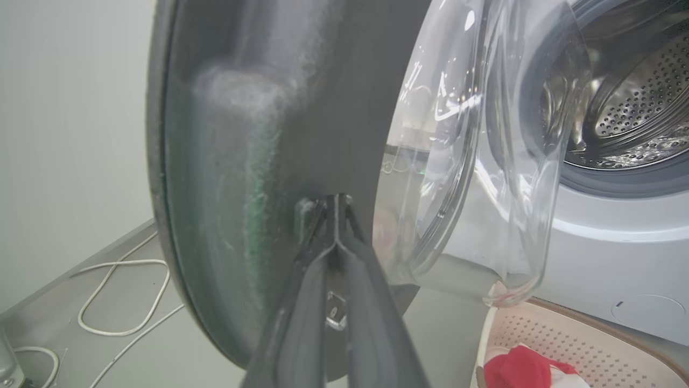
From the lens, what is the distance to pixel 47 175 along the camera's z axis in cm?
64.2

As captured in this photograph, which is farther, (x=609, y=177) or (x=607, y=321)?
(x=607, y=321)

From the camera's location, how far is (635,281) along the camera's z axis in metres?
0.49

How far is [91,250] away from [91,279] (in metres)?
0.09

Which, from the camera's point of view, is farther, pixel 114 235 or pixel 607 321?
pixel 114 235

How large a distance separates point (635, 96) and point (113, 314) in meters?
1.42

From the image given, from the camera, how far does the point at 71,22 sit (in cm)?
57.3

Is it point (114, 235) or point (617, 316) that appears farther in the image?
point (114, 235)

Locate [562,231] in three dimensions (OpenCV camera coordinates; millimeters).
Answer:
(428, 89, 507)

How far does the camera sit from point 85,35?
0.60 metres

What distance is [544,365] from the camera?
433mm

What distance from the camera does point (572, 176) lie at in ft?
1.54

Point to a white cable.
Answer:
(107,301)

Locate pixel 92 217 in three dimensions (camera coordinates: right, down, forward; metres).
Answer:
(-0.743, 0.093, 0.760)

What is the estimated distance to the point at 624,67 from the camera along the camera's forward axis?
0.60m

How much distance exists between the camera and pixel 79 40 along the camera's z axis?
0.60 metres

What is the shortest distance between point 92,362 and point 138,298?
169mm

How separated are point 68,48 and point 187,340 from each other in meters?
0.74
